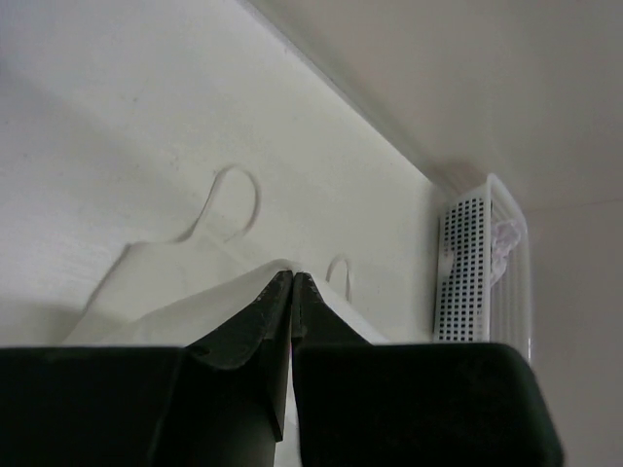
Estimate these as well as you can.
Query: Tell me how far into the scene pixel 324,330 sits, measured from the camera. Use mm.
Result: Approx. 87mm
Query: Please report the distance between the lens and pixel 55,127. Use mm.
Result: Approx. 272mm
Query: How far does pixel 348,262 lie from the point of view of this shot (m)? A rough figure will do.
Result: Approx. 0.50m
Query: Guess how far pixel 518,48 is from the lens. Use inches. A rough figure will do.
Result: Approx. 17in
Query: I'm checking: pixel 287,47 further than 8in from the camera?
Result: Yes
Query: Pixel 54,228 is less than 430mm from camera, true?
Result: Yes
